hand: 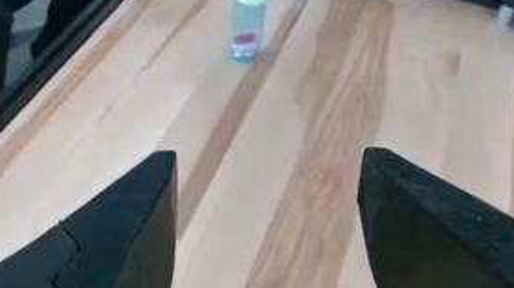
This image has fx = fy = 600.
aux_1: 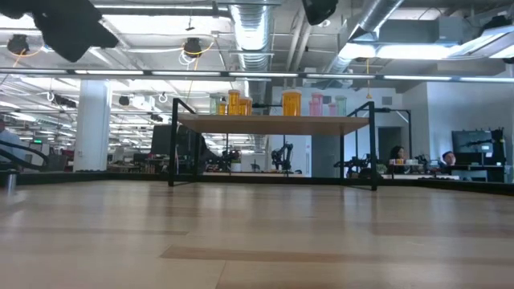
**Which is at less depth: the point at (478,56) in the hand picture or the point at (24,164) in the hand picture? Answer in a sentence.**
That would be the point at (24,164) in the hand picture.

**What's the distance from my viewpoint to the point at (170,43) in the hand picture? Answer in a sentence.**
The point at (170,43) in the hand picture sits about 46.4 centimeters away.

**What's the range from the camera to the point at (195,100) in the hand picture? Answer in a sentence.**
That's 42.6 centimeters.

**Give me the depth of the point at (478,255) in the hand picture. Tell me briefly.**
Roughly 7.1 centimeters.

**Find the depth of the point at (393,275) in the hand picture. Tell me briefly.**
Around 9.5 centimeters.

